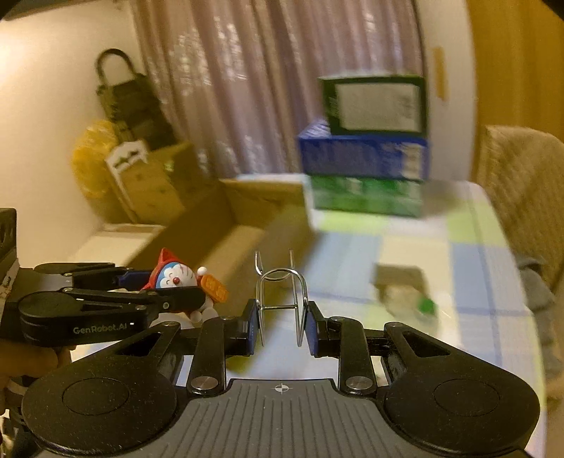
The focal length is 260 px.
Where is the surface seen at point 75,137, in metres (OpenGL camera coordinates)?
(-1.322, 0.678, -1.198)

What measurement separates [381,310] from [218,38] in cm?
172.2

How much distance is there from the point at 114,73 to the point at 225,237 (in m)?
1.797

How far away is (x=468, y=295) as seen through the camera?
359mm

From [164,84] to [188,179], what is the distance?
99.7 centimetres

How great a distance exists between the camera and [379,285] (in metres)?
0.427

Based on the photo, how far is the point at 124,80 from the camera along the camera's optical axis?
143.7 centimetres

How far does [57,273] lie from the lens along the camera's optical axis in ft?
0.522

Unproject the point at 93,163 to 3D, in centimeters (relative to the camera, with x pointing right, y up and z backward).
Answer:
(-110.3, 47.0, -120.9)

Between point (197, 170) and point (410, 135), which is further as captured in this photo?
point (197, 170)

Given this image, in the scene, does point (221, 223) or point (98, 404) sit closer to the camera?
point (98, 404)

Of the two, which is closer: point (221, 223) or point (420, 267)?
point (420, 267)

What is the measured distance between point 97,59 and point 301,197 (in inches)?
75.98

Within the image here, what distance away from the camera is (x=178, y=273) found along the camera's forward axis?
196mm

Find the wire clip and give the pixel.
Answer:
[282, 299]

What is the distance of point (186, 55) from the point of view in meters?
1.364

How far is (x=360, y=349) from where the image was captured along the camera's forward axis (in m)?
0.073

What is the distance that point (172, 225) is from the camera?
485 millimetres
